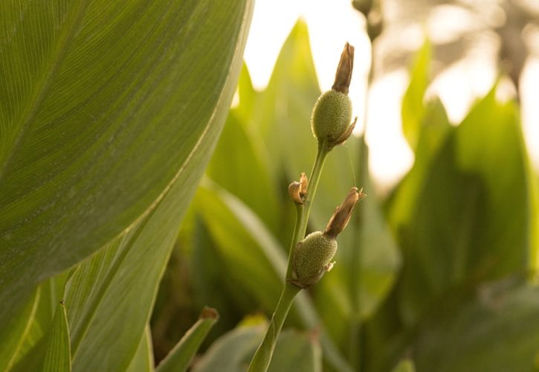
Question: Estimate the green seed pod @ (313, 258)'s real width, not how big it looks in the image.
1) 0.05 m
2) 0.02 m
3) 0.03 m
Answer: 2

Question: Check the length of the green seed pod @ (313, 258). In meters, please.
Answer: 0.03 m

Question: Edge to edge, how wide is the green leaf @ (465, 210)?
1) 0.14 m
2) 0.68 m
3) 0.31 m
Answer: 1

